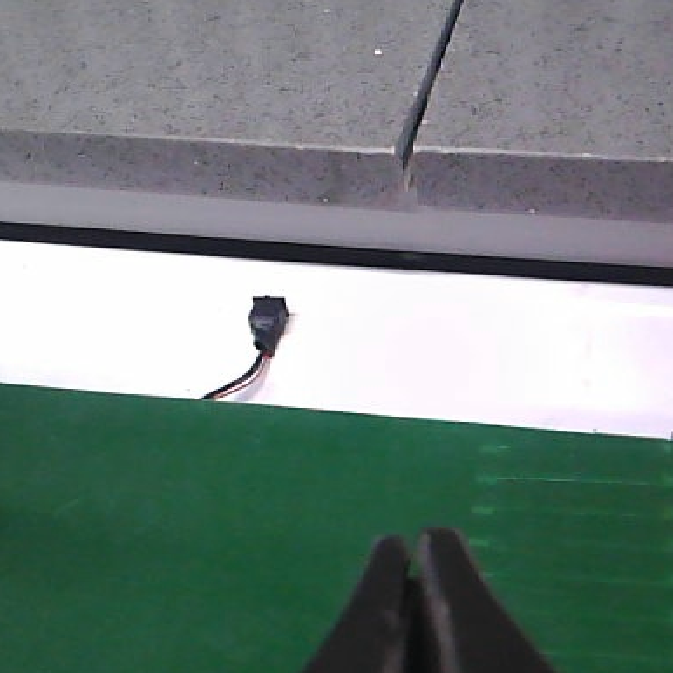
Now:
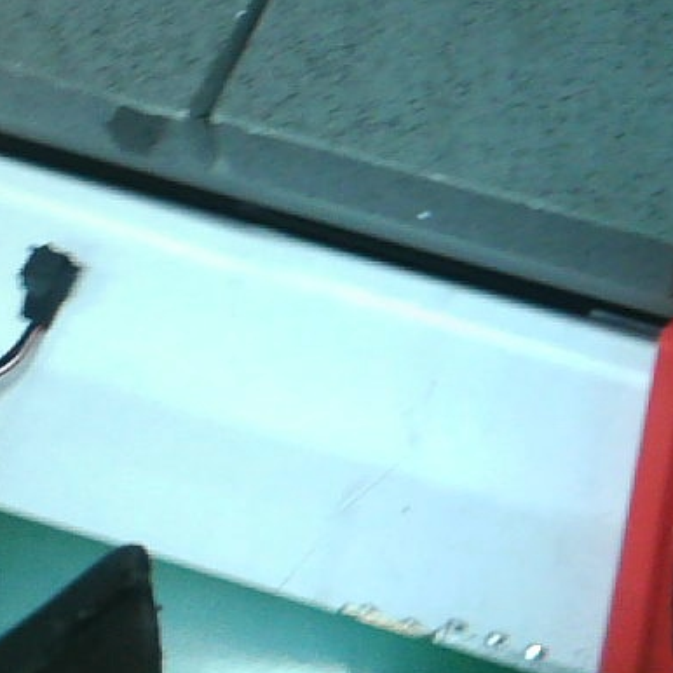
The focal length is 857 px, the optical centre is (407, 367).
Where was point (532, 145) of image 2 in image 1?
[646, 131]
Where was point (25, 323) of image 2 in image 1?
[257, 351]
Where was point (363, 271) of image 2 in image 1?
[514, 279]
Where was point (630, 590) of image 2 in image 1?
out of view
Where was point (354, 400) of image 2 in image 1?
[535, 358]
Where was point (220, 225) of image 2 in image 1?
[395, 267]
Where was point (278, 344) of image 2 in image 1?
[462, 332]
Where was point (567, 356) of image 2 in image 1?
out of view
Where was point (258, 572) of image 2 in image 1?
hidden
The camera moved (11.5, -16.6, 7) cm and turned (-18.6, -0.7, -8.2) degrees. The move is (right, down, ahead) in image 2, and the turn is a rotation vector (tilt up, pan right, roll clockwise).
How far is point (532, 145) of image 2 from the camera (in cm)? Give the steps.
Same point in image 1: (646, 131)
Lens distortion: small
Without the rotation = (646, 131) rotated by (18.6, 0.7, 8.2) degrees = (754, -165)
Shift in y = -165 − 145 = -310 px
Pixels from centre = -165 − 367 = -532 px
Depth = (focal length × move down − pixels from centre × move ahead) / shift = (857 × (-16.6) − (-532) × 7) / (-310) = (-14226.2 − (-3724)) / (-310) = -10502.2 / (-310) = 33.9 cm
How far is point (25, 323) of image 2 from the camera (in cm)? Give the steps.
Same point in image 1: (257, 351)
Lens distortion: small
Without the rotation = (257, 351) rotated by (18.6, 0.7, 8.2) degrees = (283, 39)
Shift in y = 39 − 323 = -284 px
Pixels from centre = 39 − 367 = -328 px
Depth = (focal length × move down − pixels from centre × move ahead) / shift = (857 × (-16.6) − (-328) × 7) / (-284) = (-14226.2 − (-2296)) / (-284) = -11930.2 / (-284) = 42.0 cm
